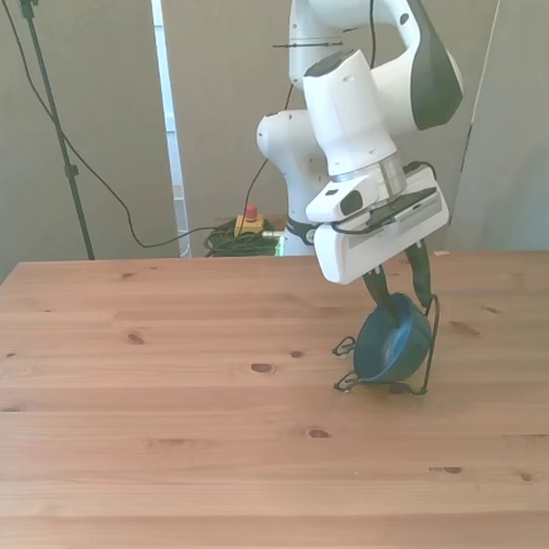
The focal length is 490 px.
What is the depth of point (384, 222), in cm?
62.7
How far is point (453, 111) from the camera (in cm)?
61.5
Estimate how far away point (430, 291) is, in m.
0.679
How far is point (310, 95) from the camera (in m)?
0.577
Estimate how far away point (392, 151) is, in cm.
58.7
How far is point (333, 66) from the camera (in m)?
0.556
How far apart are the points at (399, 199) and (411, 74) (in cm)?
14.9
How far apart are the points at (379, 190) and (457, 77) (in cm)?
16.6
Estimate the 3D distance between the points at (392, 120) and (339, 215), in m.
0.157
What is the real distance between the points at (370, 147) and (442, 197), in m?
0.150
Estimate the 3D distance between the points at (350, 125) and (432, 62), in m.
0.131
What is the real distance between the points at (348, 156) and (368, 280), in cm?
16.0
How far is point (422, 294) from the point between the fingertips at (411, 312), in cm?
3.2
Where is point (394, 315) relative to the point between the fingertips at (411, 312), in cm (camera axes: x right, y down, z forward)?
-3.1, 0.2, -2.6
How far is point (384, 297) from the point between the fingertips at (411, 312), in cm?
6.4
